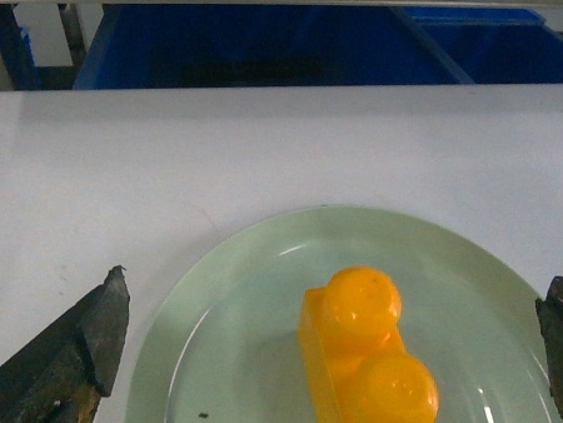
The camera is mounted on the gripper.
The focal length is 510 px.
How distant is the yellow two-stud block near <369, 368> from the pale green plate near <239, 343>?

I'd say 7.2 centimeters.

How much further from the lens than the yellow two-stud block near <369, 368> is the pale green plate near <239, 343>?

Roughly 5.7 centimeters.

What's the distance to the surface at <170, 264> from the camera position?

Approximately 24.2 centimeters.

